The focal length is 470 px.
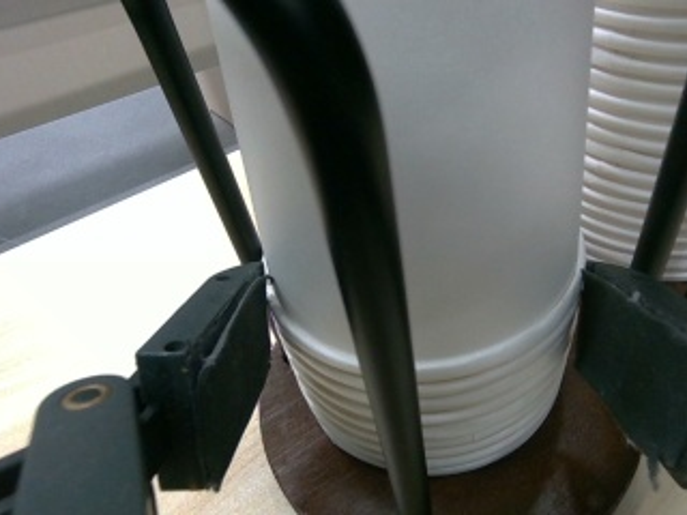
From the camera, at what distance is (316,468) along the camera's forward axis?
0.11 meters

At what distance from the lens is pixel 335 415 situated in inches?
3.56

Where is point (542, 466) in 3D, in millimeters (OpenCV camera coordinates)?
(47, 49, 105)

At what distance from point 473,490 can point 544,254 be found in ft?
0.22

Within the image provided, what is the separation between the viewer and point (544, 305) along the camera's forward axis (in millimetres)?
71

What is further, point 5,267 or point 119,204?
point 119,204

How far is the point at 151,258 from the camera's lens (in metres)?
0.21

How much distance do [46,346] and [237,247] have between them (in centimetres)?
12.5

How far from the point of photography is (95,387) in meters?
0.06

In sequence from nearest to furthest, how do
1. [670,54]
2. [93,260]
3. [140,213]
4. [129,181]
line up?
[670,54]
[93,260]
[140,213]
[129,181]

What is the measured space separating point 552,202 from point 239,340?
5.3cm

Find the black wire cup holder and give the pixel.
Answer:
[361,215]

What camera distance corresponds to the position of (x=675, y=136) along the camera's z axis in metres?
0.07

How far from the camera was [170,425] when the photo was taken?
2.62 inches

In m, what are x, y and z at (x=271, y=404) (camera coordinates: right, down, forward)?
(-0.019, 0.041, 0.130)

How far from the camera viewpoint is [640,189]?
0.399 feet

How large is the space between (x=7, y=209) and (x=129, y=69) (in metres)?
0.64

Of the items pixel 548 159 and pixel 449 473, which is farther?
pixel 449 473

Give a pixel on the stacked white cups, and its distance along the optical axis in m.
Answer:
[436,395], 0.074 m
